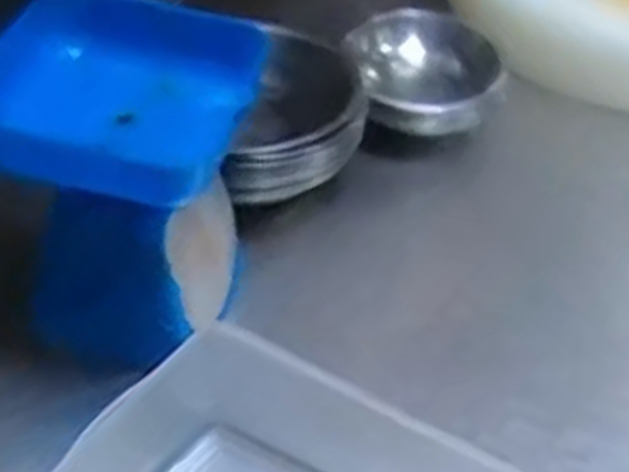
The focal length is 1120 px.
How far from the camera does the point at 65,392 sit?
773mm

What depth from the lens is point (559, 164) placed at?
3.088ft

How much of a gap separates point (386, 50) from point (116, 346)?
1.270ft

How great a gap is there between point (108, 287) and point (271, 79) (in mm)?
276

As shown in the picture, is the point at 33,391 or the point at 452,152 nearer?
the point at 33,391

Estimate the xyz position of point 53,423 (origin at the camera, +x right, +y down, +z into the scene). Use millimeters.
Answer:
(-171, 123, 754)

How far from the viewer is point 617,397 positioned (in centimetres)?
76.7

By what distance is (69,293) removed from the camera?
2.453 feet

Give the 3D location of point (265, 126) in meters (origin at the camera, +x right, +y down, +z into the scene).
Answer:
(-0.040, -0.089, 0.917)

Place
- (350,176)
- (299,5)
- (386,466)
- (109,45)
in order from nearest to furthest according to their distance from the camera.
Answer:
(386,466) → (109,45) → (350,176) → (299,5)

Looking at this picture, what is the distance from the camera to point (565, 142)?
0.970 meters

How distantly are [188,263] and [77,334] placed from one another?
9.2 centimetres

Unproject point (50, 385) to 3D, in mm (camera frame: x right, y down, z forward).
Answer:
(-178, 101, 777)

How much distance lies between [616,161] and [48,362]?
1.640 feet

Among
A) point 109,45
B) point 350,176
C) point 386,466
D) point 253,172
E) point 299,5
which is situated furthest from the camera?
point 299,5

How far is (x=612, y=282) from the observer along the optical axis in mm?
849

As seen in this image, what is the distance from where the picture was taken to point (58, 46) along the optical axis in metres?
0.734

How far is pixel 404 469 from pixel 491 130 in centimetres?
39.7

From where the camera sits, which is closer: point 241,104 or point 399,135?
point 241,104

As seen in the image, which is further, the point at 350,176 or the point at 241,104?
the point at 350,176

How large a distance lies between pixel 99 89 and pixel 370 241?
0.811 feet

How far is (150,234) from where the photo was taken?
0.720m

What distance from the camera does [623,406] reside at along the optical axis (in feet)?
2.498
